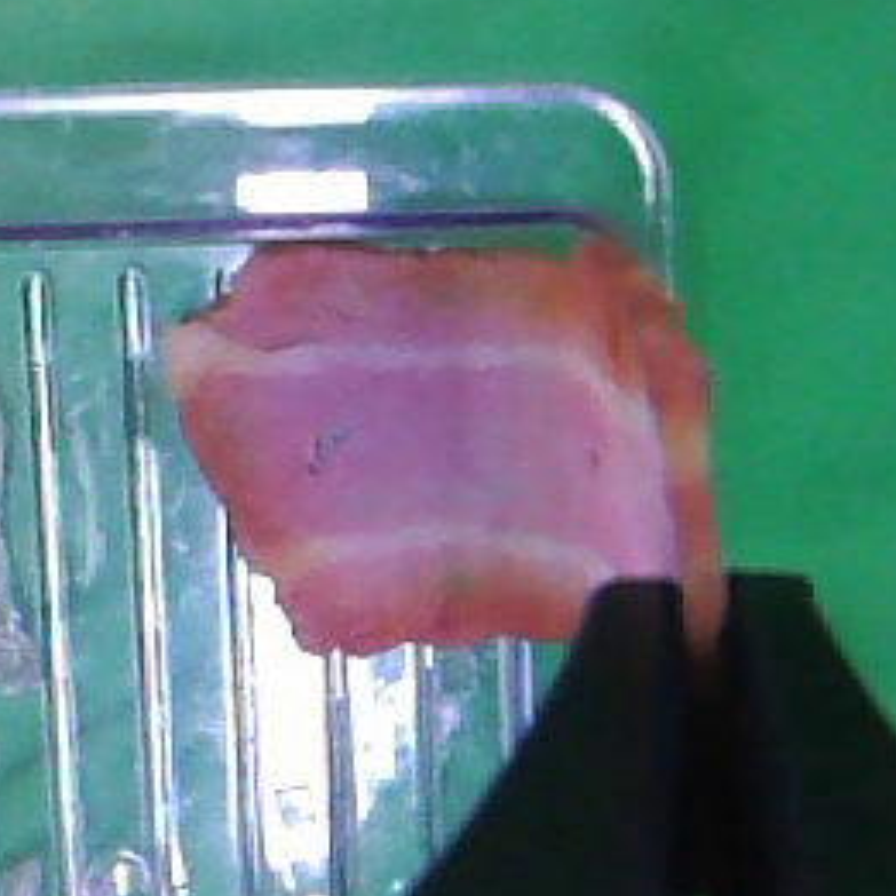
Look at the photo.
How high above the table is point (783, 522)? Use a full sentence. Point (783, 522) is 0.0 in above the table.
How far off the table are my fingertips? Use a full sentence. The fingertips are 3.5 in off the table.
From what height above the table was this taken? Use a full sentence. The camera is 8.1 in above the table.
